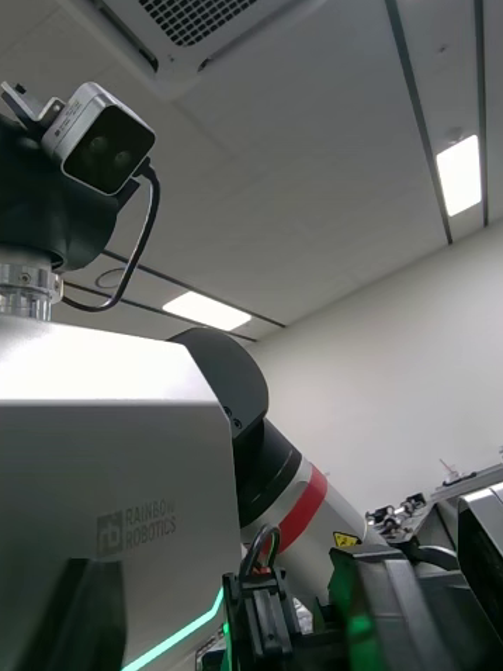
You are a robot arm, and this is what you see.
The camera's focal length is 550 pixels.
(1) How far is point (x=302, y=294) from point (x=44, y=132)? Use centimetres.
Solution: roughly 450.1 centimetres
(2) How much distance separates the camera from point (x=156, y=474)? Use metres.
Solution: roughly 0.252 metres
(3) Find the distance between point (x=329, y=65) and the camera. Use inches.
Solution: roughly 91.3 inches
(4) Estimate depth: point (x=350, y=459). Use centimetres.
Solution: roughly 492.1 centimetres
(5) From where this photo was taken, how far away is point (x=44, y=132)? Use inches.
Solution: roughly 10.9 inches
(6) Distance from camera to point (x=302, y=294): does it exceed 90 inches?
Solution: yes
